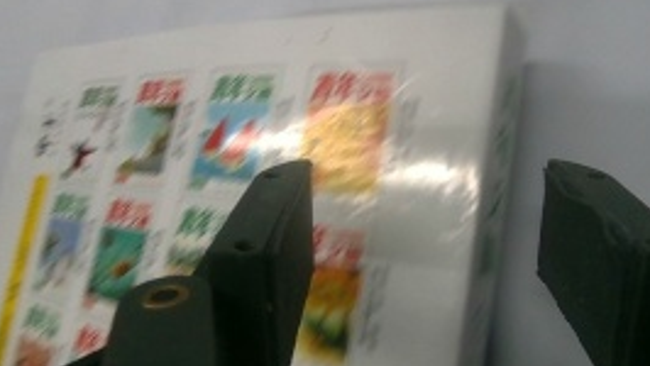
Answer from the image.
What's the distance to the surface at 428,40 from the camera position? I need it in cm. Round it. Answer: 10 cm.
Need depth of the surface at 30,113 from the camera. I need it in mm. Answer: 203 mm.
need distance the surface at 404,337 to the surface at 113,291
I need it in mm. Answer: 86 mm.
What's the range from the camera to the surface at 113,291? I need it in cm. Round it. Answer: 15 cm.
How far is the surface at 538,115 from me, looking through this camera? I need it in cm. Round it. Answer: 12 cm.
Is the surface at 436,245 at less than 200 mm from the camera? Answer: Yes.
